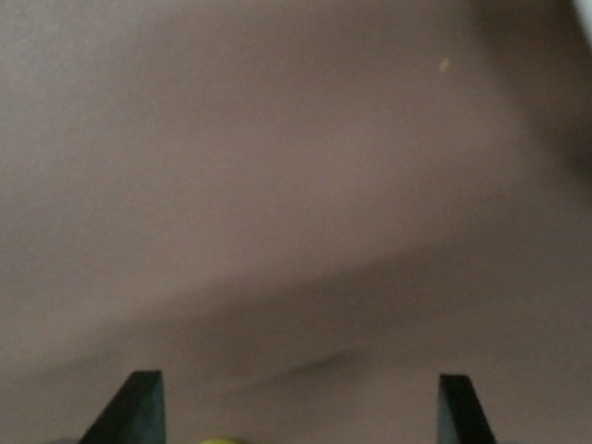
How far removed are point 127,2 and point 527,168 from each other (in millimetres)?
113

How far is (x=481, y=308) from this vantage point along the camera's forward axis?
0.185m

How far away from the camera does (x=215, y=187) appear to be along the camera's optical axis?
172mm

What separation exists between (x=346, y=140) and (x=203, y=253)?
0.049 meters

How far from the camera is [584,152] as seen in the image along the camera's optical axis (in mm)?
170

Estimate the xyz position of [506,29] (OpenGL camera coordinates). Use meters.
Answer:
(0.054, 0.050, -0.159)

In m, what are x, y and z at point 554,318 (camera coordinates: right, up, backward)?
(0.076, -0.028, -0.187)

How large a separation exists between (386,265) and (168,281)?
2.36 inches

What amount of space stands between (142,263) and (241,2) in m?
0.074

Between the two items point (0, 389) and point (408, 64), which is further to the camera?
point (0, 389)

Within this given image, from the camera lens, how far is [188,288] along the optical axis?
18.1 centimetres

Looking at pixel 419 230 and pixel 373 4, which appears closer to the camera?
pixel 373 4

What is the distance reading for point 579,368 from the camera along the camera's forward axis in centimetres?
19.3

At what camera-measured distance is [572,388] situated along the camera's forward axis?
0.195m

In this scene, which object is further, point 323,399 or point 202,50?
point 323,399

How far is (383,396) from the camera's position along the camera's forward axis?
0.194 m

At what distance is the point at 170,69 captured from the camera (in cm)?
16.2

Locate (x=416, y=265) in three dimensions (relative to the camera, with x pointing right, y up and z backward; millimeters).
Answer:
(34, -12, -180)

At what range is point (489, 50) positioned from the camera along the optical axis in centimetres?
16.0

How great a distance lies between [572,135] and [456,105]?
1.33 inches
